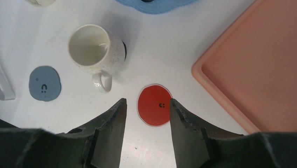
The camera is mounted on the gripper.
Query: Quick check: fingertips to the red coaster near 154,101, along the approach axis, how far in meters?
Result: I'd say 0.093 m.
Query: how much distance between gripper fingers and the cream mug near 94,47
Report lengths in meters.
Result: Approximately 0.232 m.
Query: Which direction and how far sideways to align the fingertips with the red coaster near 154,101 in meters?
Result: Probably 0.012 m right.
